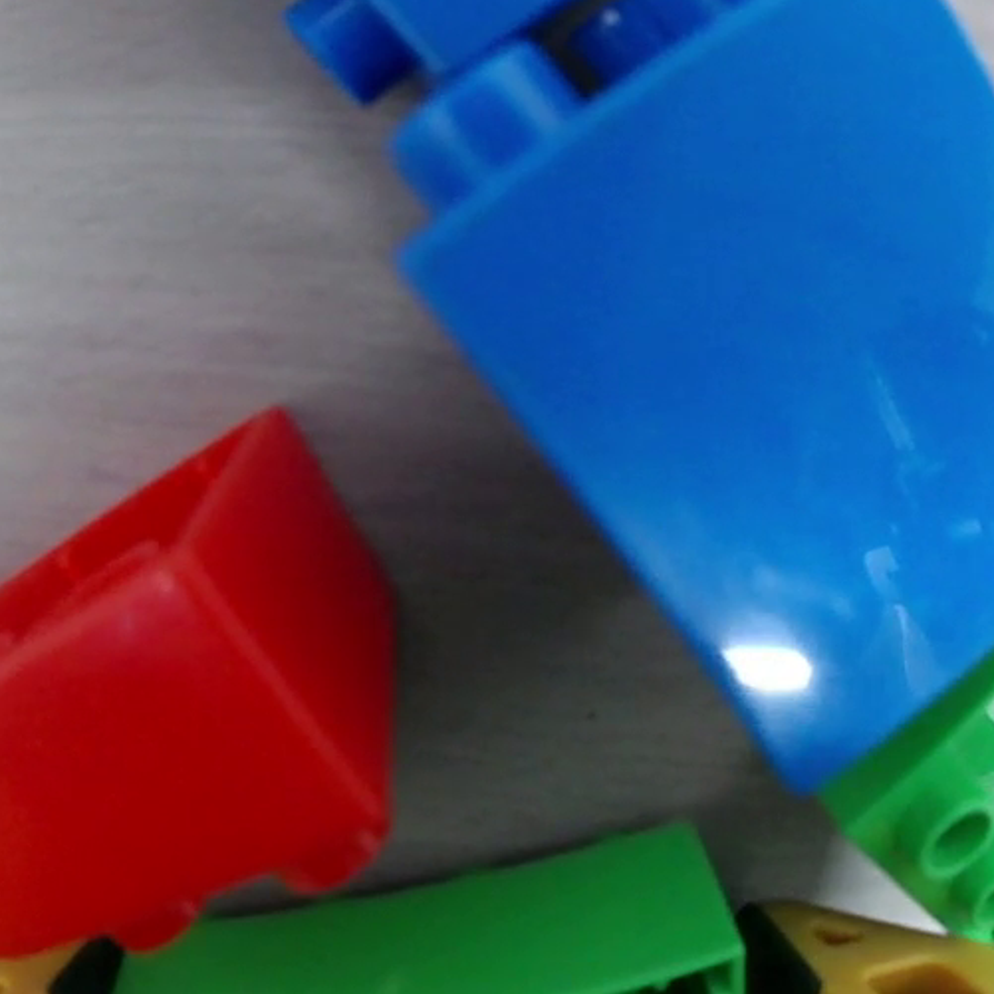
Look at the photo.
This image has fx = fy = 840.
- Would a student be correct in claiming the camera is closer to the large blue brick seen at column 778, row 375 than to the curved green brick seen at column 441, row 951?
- Yes.
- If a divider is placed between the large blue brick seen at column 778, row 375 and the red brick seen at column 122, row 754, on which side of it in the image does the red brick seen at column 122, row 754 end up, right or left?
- Left.
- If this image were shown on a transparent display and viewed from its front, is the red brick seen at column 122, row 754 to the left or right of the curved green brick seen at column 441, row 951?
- Left.
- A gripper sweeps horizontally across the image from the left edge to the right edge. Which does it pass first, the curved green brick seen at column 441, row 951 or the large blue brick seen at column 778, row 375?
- The curved green brick.
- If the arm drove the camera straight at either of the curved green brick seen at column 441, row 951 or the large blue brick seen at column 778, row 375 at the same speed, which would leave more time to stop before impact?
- The curved green brick.
